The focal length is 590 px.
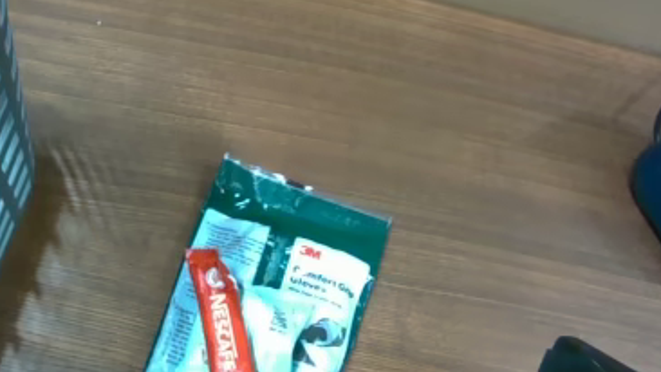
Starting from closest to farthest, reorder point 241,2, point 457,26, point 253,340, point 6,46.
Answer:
point 6,46 < point 253,340 < point 241,2 < point 457,26

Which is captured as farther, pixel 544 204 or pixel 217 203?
pixel 544 204

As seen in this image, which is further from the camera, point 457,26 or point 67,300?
point 457,26

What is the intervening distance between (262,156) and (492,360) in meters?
0.230

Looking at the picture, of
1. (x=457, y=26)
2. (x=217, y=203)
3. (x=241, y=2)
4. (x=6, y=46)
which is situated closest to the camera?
(x=6, y=46)

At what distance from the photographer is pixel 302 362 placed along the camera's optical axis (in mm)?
400

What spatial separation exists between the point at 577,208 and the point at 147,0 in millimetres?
407

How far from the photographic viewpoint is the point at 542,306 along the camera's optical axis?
48.6cm

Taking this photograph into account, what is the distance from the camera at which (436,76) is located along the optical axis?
54.0 cm

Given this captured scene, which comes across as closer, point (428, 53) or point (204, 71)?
point (204, 71)

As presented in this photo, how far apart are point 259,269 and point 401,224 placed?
4.88 inches

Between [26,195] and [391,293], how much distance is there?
272mm

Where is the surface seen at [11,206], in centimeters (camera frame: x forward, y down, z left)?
(33.7, 1.3, 19.7)

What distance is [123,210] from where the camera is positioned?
0.424 meters

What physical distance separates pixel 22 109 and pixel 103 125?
141mm

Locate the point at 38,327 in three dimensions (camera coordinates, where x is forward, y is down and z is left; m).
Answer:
(0.380, 0.098, 0.200)

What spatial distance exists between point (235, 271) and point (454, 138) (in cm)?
22.5

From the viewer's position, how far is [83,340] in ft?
1.264

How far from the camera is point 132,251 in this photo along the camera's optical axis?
0.415 meters

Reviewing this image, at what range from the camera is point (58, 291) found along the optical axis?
0.391 m

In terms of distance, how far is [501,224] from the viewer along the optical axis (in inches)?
19.78

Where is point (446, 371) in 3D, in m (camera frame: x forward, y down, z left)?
(0.447, 0.134, -0.082)

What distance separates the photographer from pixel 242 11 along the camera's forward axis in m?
0.515
